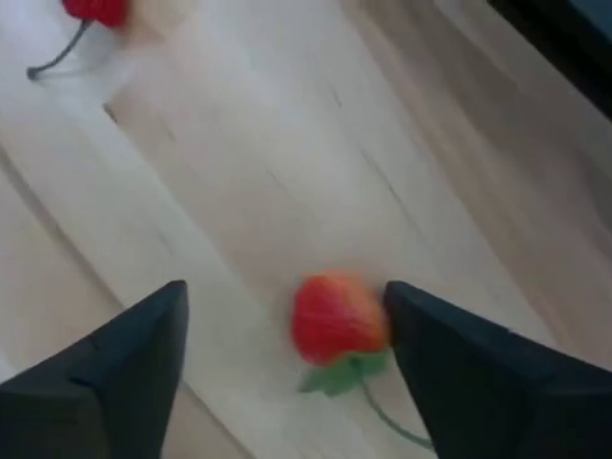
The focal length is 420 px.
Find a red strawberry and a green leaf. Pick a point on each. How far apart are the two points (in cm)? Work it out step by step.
Red strawberry: pixel (341, 327), depth ≈ 10.1 cm
Green leaf: pixel (334, 378), depth ≈ 11.7 cm
Difference across the image ≈ 1.8 cm
Depth difference = 11.7 − 10.1 = 1.6 cm
Distance = √(difference across the image² + depth difference²) = √(1.8² + 1.6²) = 2.4 cm
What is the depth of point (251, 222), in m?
0.122
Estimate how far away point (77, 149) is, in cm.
13.7
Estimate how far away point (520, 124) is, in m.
0.102
